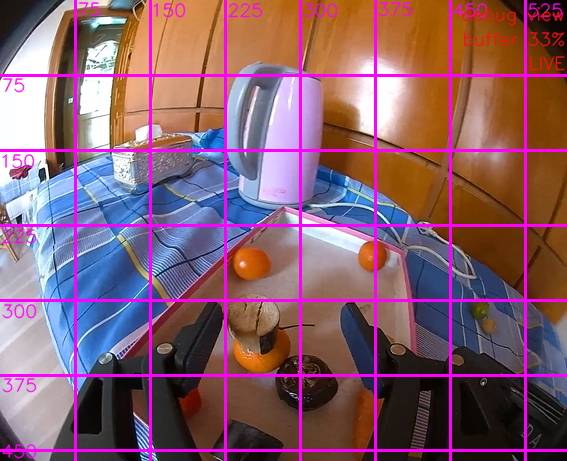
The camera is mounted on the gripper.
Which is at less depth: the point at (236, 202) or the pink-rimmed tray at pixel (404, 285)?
The pink-rimmed tray at pixel (404, 285) is in front.
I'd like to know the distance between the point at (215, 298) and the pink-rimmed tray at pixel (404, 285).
roughly 20.3cm
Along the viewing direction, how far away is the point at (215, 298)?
Approximately 18.6cm.
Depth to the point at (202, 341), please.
8.3cm.
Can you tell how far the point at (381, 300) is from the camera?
Its depth is about 22.7cm.
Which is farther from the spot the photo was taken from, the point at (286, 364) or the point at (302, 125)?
The point at (302, 125) is the farther one.
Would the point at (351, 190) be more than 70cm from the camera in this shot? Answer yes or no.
no
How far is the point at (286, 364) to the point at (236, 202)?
30.0cm or so.
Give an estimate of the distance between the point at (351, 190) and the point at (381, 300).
Close to 32.5cm.
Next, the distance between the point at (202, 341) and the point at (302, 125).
32.5cm or so.
